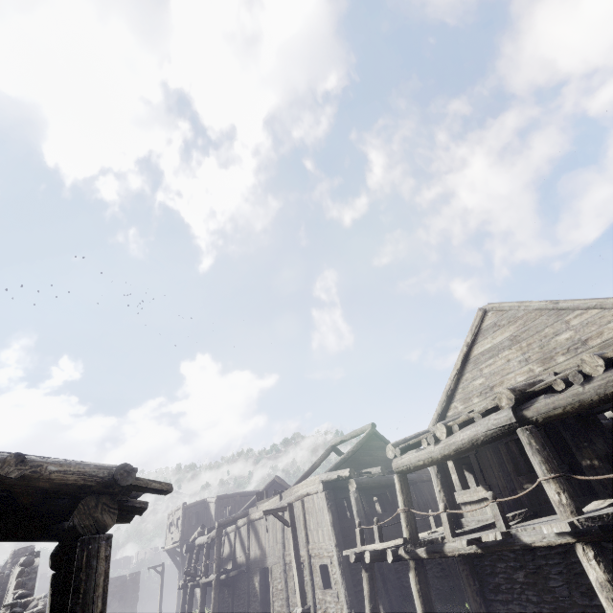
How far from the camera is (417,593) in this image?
27.1 ft

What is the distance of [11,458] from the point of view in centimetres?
422

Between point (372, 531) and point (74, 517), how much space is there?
613 inches

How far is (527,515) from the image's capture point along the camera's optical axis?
7.88 meters

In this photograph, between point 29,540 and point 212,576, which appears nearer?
point 29,540

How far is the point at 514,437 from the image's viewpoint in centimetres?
909

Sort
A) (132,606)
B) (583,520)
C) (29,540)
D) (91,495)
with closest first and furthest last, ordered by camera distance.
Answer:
(91,495) → (583,520) → (29,540) → (132,606)

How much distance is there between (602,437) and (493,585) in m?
5.49

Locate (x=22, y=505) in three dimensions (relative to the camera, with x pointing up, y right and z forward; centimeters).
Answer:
(-334, -478, 516)

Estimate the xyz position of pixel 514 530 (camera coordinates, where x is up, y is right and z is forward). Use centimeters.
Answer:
(-483, 450, 662)

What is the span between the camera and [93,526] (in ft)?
14.4

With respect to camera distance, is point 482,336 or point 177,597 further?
point 177,597

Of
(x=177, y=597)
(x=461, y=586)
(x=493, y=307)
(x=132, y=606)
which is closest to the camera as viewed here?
(x=493, y=307)

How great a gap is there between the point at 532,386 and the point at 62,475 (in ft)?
33.6

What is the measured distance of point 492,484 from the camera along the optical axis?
9.42 meters

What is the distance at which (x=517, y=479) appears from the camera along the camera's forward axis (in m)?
8.84

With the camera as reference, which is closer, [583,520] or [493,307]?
[583,520]

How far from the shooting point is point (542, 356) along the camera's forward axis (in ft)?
30.3

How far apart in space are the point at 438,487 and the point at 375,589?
12.3 feet

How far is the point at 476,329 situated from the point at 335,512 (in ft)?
36.5

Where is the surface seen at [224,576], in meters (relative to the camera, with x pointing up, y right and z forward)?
(-18.98, -5.77, 21.58)

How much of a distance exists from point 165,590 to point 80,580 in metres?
87.8

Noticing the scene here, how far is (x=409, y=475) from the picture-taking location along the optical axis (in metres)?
16.7
